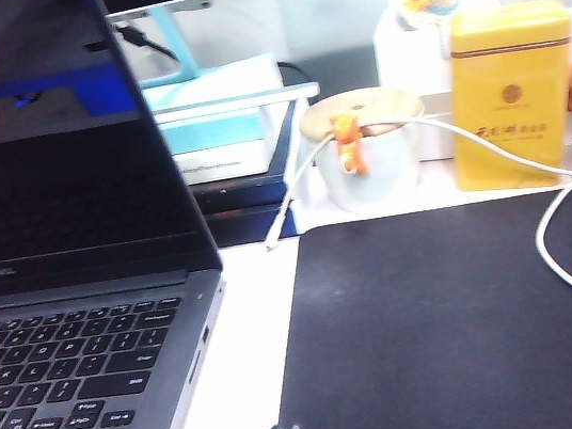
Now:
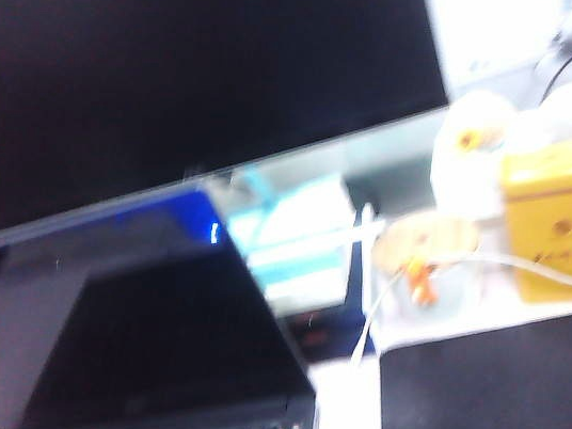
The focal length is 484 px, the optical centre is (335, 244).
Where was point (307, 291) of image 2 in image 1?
[222, 159]
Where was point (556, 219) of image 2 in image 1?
[505, 83]
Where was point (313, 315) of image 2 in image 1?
[227, 184]
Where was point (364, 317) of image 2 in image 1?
[285, 190]
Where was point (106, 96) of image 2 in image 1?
out of view
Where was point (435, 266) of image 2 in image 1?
[369, 128]
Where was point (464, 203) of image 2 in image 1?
[408, 75]
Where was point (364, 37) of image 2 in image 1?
out of view
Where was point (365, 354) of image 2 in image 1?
[283, 237]
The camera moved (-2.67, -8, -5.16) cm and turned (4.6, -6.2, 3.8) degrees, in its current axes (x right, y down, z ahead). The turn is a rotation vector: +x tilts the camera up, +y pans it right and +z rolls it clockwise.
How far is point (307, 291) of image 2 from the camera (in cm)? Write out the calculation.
Same point in image 1: (222, 159)
Lens distortion: small
Corrected for the turn = (222, 159) rotated by (-4.6, 6.2, -3.8) degrees = (273, 206)
Disparity in y = 206 - 291 = -85 px
Pixels from centre = 206 - 244 = -38 px
Depth = (focal length * move down - pixels from centre * move ahead) / disparity = (484 * (-8) - (-38) * (-5.16)) / (-85) = (-3872 - 196.08) / (-85) = -4068.08 / (-85) = 47.9 cm
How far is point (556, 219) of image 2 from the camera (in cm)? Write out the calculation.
Same point in image 1: (505, 83)
Lens distortion: small
Corrected for the turn = (505, 83) rotated by (-4.6, 6.2, -3.8) degrees = (551, 106)
Disparity in y = 106 - 219 = -113 px
Pixels from centre = 106 - 244 = -138 px
Depth = (focal length * move down - pixels from centre * move ahead) / disparity = (484 * (-8) - (-138) * (-5.16)) / (-113) = (-3872 - 712.08) / (-113) = -4584.08 / (-113) = 40.6 cm
